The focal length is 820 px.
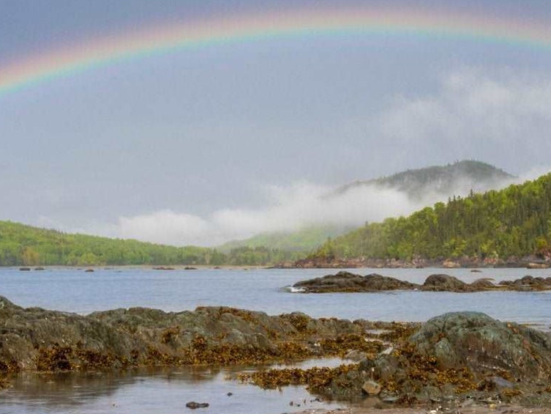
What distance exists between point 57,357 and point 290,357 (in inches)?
259

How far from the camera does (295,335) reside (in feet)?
90.1

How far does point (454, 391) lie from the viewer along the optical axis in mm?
15026

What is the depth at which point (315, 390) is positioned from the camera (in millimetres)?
16398

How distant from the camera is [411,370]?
15948 mm

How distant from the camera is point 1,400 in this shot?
53.1 ft

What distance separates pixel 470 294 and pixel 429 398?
5975cm

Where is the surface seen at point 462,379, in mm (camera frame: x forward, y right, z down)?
(15571, 3599, 3360)

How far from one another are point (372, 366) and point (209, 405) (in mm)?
3404

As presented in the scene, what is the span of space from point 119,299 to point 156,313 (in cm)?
4345

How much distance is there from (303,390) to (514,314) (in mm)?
28793

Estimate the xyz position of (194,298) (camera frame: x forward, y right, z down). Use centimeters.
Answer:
(6933, -692, 795)

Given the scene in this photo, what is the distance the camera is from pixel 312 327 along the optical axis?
29.2 m

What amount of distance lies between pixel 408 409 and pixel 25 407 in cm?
721

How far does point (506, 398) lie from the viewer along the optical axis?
14599 millimetres

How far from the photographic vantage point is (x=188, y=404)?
1533cm

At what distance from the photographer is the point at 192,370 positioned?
70.1 ft

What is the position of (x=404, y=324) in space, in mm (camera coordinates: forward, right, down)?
(34599, 5500, 5098)
